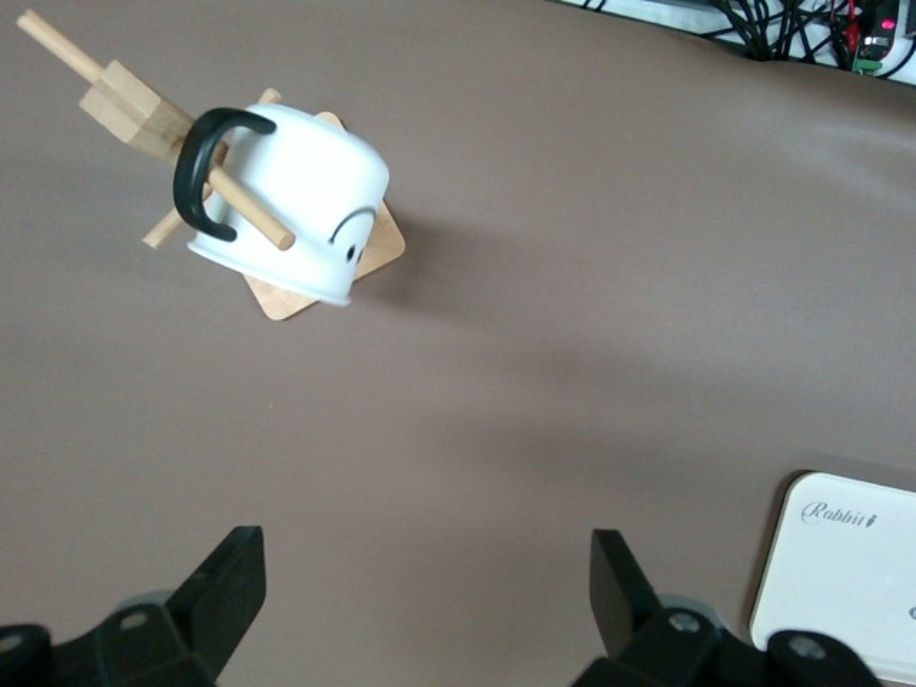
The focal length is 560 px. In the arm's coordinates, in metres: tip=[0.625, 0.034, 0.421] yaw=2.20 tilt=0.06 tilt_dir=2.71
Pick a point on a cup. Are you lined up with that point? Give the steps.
Cup: at (312, 175)
Where the gripper would land: (433, 384)
Gap right in the picture ~ -0.058 m
Gap up in the picture ~ 0.146 m
Picture right, in the arm's axes = (cos(yaw), sin(yaw)) = (cos(2.20), sin(2.20)) = (-0.589, 0.808)
Picture up, in the arm's axes = (-sin(yaw), cos(yaw)) = (-0.808, -0.589)
Move = gap right * picture right + gap up * picture up = -0.058 * (-0.589, 0.808) + 0.146 * (-0.808, -0.589) = (-0.084, -0.133) m
New position = tip + move = (0.625, 0.034) + (-0.084, -0.133) = (0.541, -0.099) m
Length of the move = sqrt((-0.084)**2 + (-0.133)**2) = 0.157 m
Lined up (within 0.02 m)? 0.157 >= 0.02, so no
